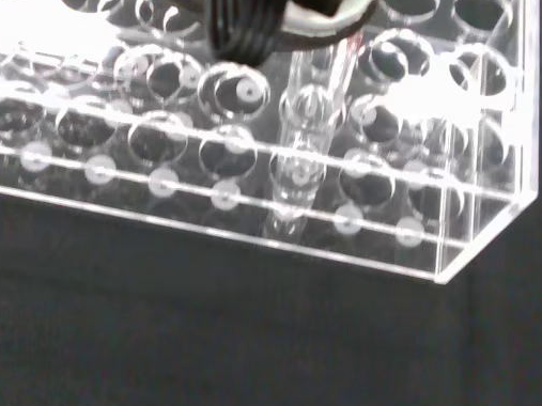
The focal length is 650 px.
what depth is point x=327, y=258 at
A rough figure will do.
0.25 meters

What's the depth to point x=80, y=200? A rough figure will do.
0.24 meters

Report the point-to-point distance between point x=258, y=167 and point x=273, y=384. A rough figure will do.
0.08 meters

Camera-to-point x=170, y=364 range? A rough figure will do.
0.22 meters

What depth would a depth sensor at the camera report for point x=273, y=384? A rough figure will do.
0.22 meters

